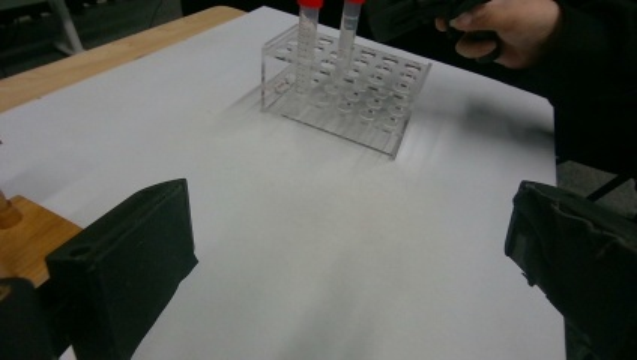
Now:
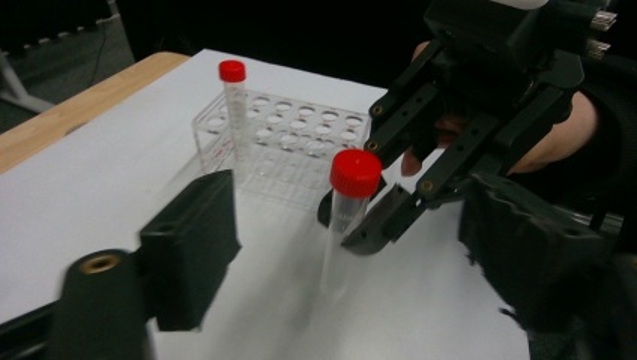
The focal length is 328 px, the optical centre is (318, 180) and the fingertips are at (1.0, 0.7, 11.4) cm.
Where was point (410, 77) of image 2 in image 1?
out of view
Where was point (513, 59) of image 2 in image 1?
out of view
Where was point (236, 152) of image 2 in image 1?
[298, 85]
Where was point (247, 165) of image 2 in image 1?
[306, 98]
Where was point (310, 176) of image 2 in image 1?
[364, 114]
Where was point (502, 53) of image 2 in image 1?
out of view
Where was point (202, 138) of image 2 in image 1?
[268, 65]
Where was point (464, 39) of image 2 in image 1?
out of view
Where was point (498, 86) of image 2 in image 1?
out of view
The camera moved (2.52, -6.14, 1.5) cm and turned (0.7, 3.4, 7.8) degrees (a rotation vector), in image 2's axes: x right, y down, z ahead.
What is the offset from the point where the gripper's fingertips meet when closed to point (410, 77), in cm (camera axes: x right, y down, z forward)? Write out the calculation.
Match in image 1: out of view, so can't triangulate
Depth ≈ 17.7 cm
Right of the camera = (x − centre x) × depth ÷ focal length = (410 − 318) × 17.7 ÷ 328 = 5.0 cm
Down from the camera = (y − centre y) × depth ÷ focal length = (77 − 180) × 17.7 ÷ 328 = -5.6 cm
From the fingertips = (right, down, depth) − fingertips = (5.0, -5.6, 17.7) − (1.0, 0.7, 11.4) = (4.0, -6.3, 6.3) cm
If I closed now, would that point be between the fingertips? no
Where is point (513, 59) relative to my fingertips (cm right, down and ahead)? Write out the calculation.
Match in image 1: out of view, so can't triangulate
Depth ≈ 12.8 cm
Right of the camera = (x − centre x) × depth ÷ focal length = (513 − 318) × 12.8 ÷ 328 = 7.6 cm
Down from the camera = (y − centre y) × depth ÷ focal length = (59 − 180) × 12.8 ÷ 328 = -4.7 cm
From the fingertips = (right, down, depth) − fingertips = (7.6, -4.7, 12.8) − (1.0, 0.7, 11.4) = (6.6, -5.4, 1.4) cm
If I closed now, would that point be between the fingertips? no
